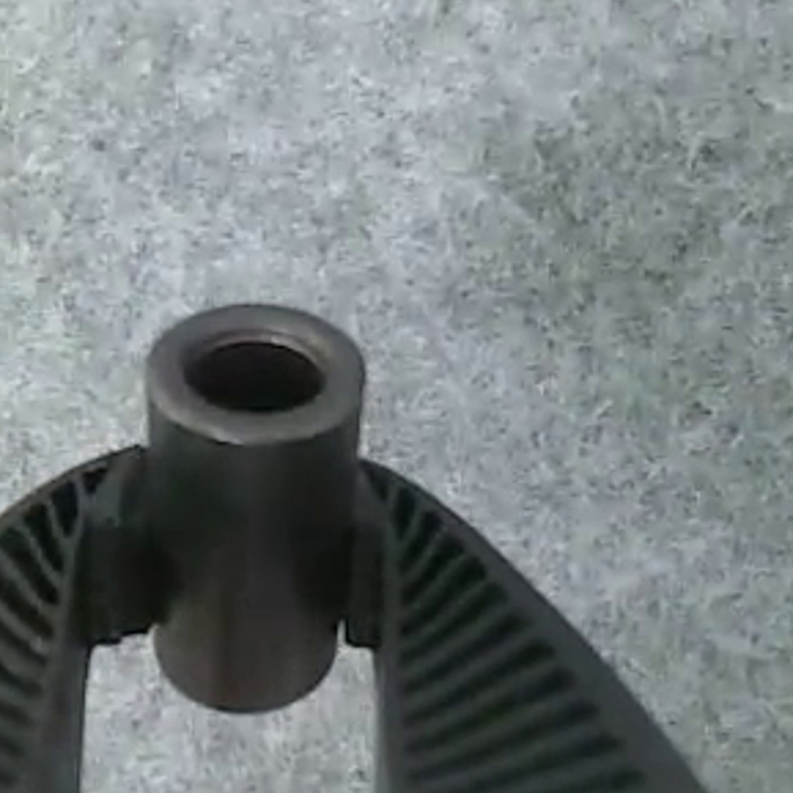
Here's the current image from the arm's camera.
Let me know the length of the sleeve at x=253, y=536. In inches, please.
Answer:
1.7
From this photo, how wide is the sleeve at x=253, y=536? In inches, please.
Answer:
0.8
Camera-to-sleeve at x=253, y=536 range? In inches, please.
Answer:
4.5
